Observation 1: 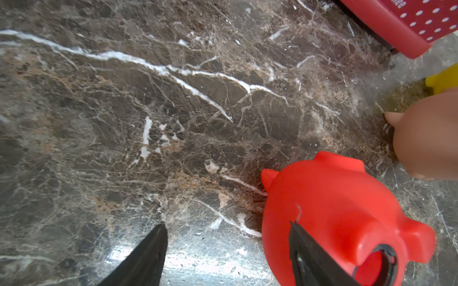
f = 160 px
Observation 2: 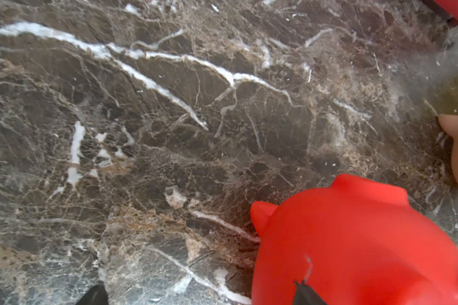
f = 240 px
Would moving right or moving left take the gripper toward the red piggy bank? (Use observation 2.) right
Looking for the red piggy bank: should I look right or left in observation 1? right
